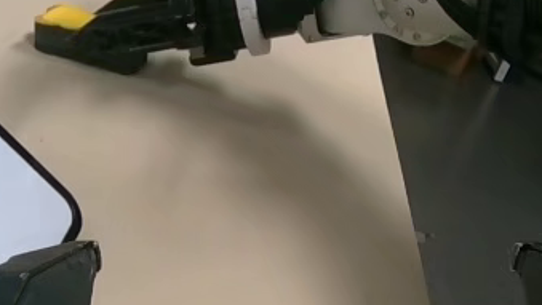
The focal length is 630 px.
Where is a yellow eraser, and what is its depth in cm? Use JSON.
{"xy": [63, 15], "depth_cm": 41.3}
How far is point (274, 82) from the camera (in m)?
0.45
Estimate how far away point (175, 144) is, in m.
0.35
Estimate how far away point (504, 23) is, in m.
0.31
